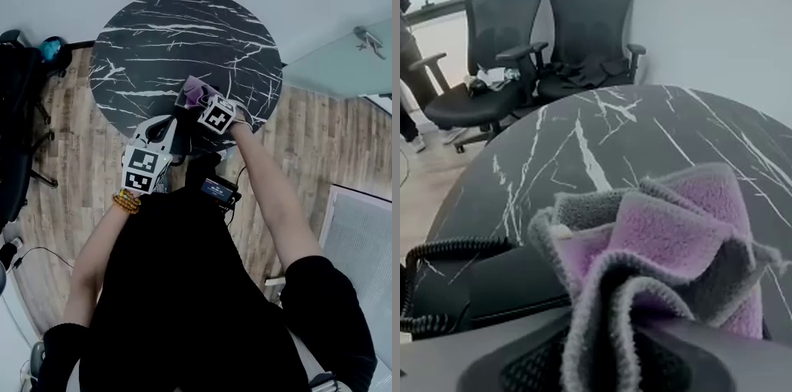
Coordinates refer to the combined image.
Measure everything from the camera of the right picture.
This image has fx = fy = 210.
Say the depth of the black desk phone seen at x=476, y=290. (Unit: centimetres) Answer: 15.1 cm.
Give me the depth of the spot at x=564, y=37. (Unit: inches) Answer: 48.6 in.
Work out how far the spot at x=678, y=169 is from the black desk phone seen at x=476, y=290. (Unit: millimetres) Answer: 285 mm.
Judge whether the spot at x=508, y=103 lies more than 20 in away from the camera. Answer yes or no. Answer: Yes.
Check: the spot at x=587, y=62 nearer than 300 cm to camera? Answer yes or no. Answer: Yes.
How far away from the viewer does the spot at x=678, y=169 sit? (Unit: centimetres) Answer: 29.4 cm.
